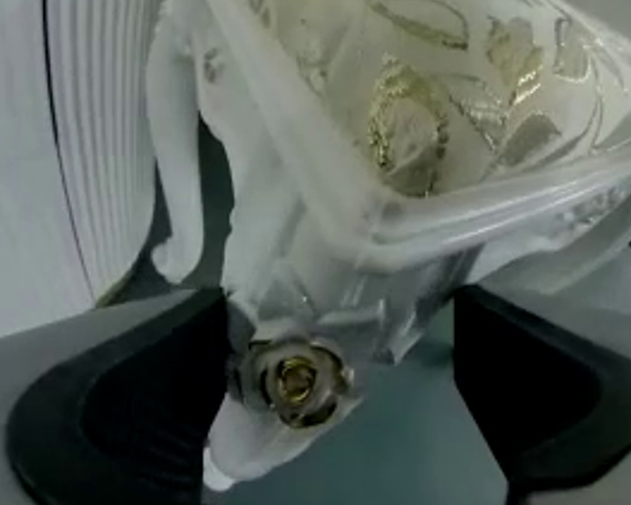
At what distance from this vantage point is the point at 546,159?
0.063 metres

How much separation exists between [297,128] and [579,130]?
0.058 m

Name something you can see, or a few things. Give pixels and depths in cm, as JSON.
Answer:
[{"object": "gold rosette", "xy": [290, 386], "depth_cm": 9.1}]

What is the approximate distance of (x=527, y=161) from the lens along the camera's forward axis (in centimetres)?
5.9

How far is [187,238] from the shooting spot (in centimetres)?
36.2

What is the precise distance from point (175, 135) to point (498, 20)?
277 millimetres

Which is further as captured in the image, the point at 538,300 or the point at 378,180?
the point at 538,300

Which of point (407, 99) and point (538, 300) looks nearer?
point (407, 99)

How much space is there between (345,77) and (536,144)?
0.037 metres

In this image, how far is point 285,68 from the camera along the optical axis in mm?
70

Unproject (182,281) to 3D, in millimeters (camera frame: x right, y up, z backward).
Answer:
(-141, -35, -394)

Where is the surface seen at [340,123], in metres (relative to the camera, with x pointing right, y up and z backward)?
(0.004, 0.022, -0.060)

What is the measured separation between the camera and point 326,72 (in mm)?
61

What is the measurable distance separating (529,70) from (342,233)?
4.2 centimetres

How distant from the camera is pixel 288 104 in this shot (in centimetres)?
6.6

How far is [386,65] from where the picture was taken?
1.99 inches

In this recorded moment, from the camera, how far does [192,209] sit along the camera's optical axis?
0.337m
